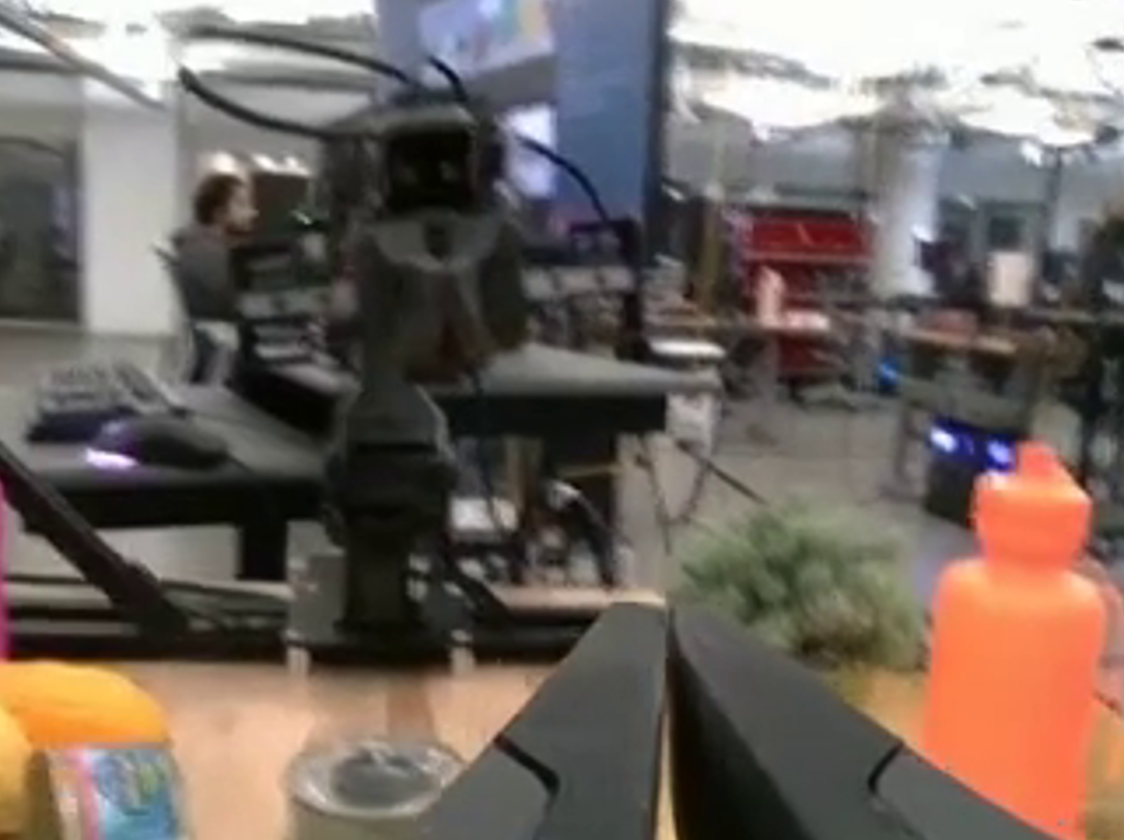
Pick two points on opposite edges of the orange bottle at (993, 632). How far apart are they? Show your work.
Actual size ≈ 7.4 cm
Edge pixels: (934, 625), (1104, 647)
Apparent size = √((1104 − 934)² + (647 − 625)²) = 171 px
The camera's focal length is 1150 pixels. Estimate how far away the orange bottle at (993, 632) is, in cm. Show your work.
Depth = focal length × actual size / apparent size = 1150 × 7.4 / 171 = 49.8 cm
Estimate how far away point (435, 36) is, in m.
1.389
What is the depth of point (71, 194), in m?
5.000
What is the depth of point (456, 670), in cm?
76.2
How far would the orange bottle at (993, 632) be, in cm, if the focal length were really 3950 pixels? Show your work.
Depth = focal length × actual size / apparent size = 3950 × 7.4 / 171 = 170.9 cm
